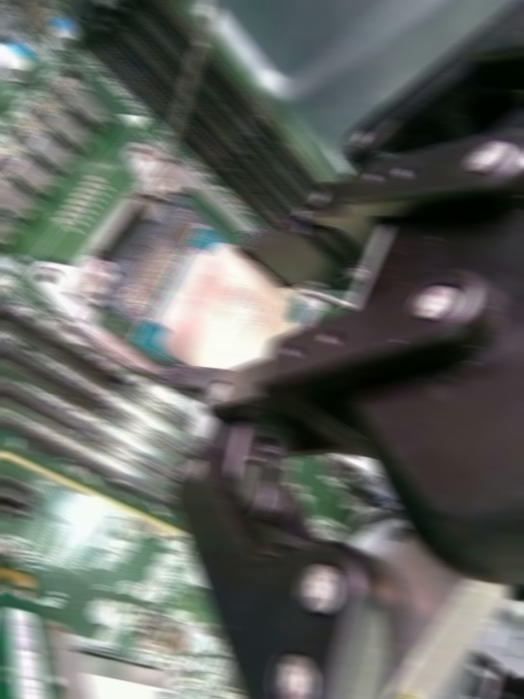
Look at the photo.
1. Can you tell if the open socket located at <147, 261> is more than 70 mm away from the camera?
yes
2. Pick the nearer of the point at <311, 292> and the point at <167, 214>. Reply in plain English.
The point at <167, 214>, by the look of it.
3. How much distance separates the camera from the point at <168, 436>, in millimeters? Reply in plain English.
The point at <168, 436> sits about 169 mm away.
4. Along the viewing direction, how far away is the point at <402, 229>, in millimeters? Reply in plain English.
Its depth is about 87 mm.
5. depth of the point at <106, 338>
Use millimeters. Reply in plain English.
Depth: 155 mm.
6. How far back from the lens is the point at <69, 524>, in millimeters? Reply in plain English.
153 mm, roughly.
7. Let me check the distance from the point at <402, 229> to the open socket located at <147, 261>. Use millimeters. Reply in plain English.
Close to 102 mm.
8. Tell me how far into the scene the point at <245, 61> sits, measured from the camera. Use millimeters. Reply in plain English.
About 180 mm from the camera.
